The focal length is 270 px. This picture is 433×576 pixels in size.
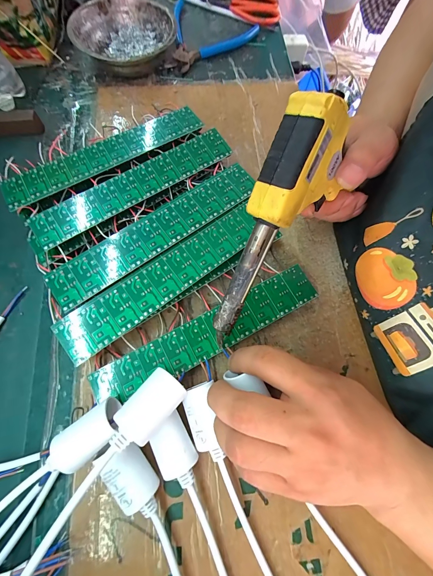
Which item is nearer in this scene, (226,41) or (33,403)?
(33,403)

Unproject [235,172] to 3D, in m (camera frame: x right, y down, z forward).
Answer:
(0.019, -0.115, 0.262)

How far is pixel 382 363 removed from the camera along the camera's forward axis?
0.746 feet

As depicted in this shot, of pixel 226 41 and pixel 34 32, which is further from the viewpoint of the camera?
pixel 226 41

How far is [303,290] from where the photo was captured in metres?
0.246

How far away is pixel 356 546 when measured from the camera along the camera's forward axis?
205 millimetres

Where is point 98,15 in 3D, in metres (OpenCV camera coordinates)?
(-0.153, -0.357, 0.341)

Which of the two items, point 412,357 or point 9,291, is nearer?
point 412,357

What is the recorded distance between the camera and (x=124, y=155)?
0.265 m

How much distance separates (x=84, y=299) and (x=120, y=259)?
42 millimetres

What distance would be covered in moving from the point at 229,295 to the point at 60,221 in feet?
0.561

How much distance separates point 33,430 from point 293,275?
252mm

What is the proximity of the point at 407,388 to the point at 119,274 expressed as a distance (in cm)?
24.8

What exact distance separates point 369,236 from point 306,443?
0.546 feet

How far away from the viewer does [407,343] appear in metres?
0.210

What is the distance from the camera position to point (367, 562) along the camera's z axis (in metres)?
0.201

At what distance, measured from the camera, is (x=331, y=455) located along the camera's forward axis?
155 millimetres

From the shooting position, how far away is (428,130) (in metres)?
0.187

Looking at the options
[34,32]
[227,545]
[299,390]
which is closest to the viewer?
[299,390]

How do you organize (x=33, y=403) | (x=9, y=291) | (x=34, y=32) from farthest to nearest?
1. (x=34, y=32)
2. (x=9, y=291)
3. (x=33, y=403)

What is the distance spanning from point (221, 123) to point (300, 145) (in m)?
0.211

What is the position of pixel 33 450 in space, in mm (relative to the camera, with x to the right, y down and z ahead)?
(-142, 126, 220)

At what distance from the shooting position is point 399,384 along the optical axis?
21.7 cm
